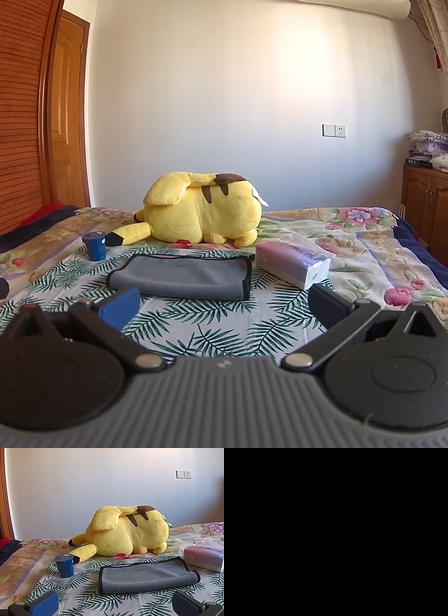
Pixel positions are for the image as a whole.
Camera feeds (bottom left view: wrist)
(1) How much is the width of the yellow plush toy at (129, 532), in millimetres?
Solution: 213 millimetres
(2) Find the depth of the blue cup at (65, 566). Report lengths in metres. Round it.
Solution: 0.57 metres
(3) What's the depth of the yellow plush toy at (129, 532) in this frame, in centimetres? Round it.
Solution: 79 centimetres
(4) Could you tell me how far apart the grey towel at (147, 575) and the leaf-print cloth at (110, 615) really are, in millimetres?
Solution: 197 millimetres
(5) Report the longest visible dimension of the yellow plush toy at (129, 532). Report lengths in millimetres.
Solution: 380 millimetres
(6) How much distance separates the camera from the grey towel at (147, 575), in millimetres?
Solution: 540 millimetres
